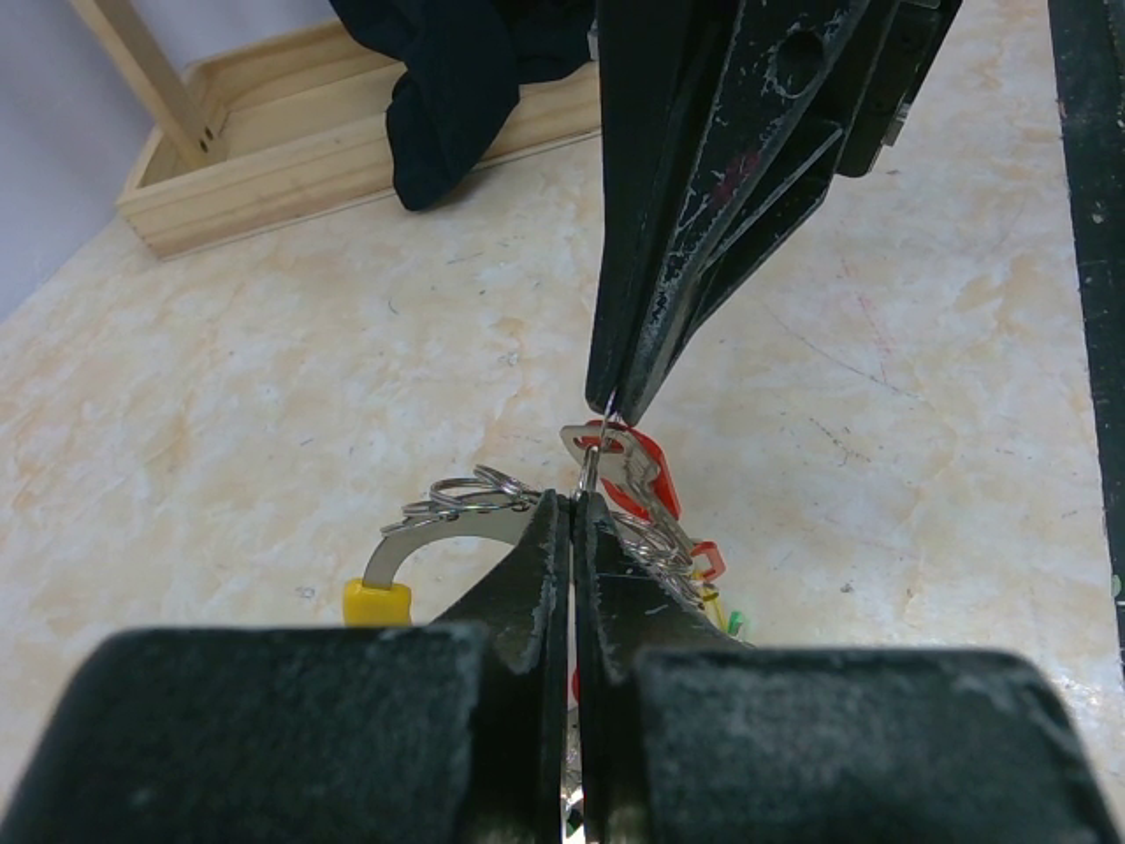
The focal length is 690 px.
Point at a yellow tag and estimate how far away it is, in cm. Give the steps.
Position in the image: (370, 607)
Edge pixels: (343, 603), (410, 603)
Size in pixels = 410 - 343 = 67 px
Real size ~ 1.6 cm
Distance from the camera = focal length * real size / size in pixels = 690 * 1.6 / 67 = 16.5 cm
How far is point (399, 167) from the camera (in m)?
0.463
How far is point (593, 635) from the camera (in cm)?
7.7
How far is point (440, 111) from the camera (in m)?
0.434
